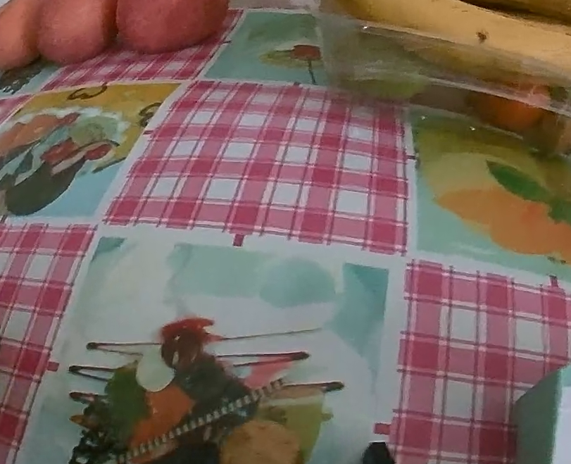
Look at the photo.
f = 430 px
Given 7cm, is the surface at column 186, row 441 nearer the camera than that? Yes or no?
No.

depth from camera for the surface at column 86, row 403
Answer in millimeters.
Around 126mm.

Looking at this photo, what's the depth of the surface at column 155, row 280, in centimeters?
Around 15.3cm.

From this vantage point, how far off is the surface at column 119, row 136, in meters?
Around 0.212m.

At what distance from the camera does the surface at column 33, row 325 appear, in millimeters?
Around 145mm.

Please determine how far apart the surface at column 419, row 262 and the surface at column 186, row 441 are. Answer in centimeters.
Around 10.1cm.

